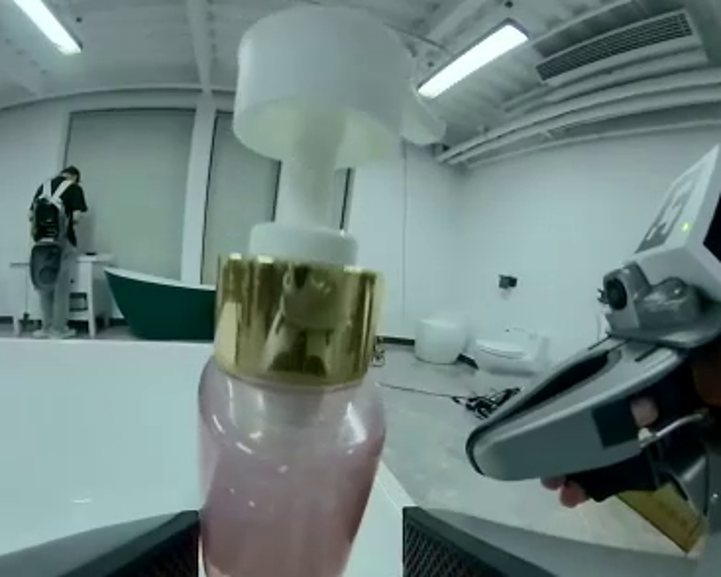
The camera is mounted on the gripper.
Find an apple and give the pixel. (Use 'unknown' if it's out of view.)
unknown

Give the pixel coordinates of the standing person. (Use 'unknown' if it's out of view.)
[61, 234]

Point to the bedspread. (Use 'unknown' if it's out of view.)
unknown

